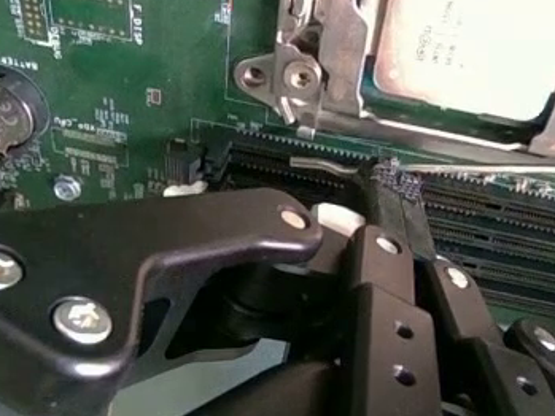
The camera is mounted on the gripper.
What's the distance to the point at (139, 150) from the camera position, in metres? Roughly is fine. I'd say 0.18 metres.
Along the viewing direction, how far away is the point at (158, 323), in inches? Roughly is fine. About 4 inches from the camera.
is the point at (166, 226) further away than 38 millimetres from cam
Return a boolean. True
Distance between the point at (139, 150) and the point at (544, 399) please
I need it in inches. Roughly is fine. Best guess: 5 inches.
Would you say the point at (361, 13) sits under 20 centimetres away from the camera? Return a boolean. True
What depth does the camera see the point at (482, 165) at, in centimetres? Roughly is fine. It's roughly 15 centimetres from the lens.
